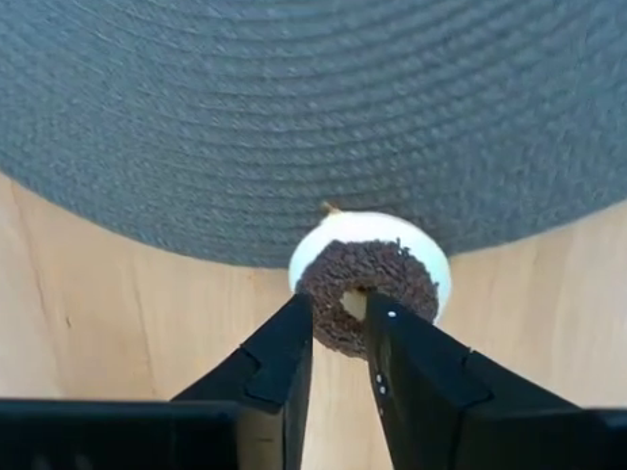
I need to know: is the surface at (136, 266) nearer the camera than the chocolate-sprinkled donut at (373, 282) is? No
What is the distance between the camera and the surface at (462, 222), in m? 0.147 m
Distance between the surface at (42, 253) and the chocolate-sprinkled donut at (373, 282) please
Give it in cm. 12.9 cm
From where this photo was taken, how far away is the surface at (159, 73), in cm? 13.8 cm
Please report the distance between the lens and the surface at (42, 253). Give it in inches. 6.5 in
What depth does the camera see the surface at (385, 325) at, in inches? 3.4 in
